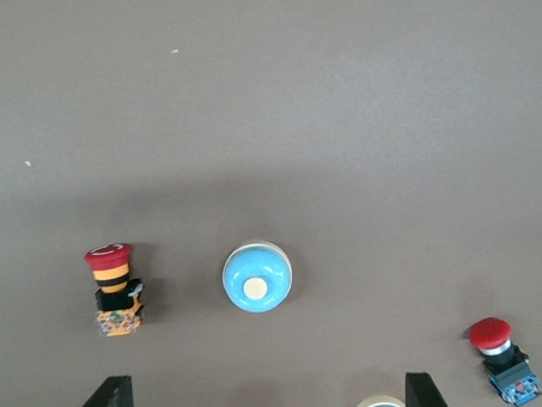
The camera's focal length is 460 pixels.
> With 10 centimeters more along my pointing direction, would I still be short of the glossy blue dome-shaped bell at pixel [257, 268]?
Yes.
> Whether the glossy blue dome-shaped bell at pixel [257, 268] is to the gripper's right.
No.
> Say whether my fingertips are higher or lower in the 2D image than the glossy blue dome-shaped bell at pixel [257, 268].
Lower.
